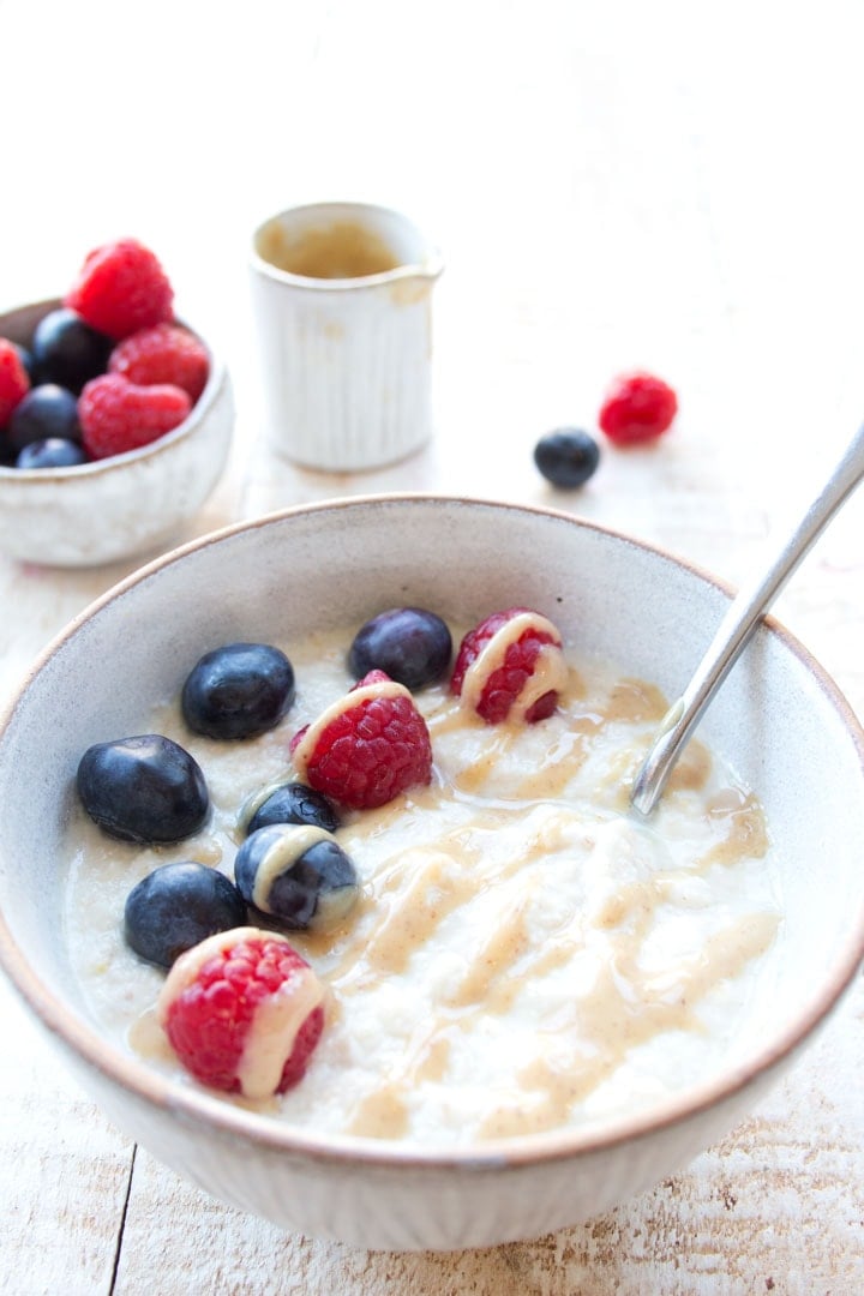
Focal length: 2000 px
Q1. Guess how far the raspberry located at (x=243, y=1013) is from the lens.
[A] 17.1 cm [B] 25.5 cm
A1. B

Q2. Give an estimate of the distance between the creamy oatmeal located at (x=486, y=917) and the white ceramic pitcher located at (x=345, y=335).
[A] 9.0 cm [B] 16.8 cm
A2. B

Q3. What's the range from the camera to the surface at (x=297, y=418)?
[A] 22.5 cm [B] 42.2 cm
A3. B

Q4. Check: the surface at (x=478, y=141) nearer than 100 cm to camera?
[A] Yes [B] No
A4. A

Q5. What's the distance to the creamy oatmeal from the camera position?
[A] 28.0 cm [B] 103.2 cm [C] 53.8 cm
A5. A

